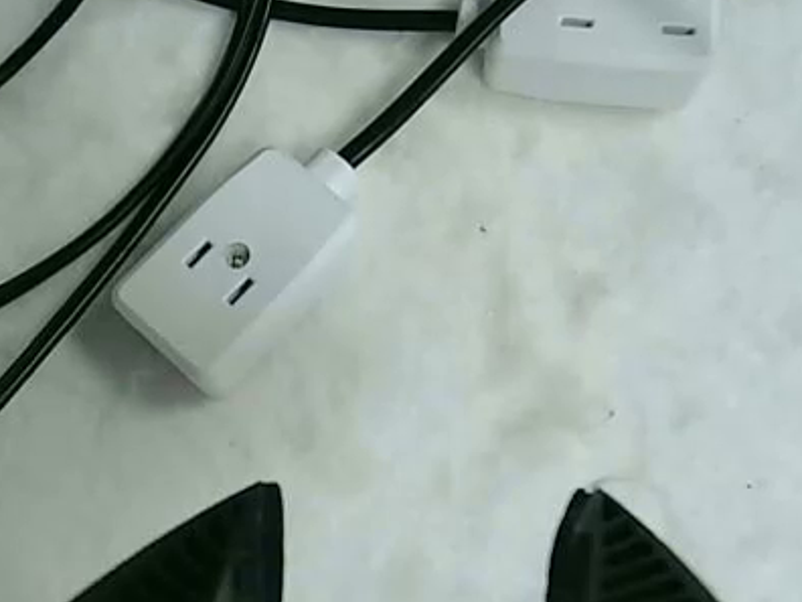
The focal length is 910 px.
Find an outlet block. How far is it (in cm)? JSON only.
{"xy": [604, 25], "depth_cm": 19.8}
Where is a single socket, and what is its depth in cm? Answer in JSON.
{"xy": [235, 266], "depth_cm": 18.9}
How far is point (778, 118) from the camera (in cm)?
21.6
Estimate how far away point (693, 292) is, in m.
0.208
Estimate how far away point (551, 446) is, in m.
0.201
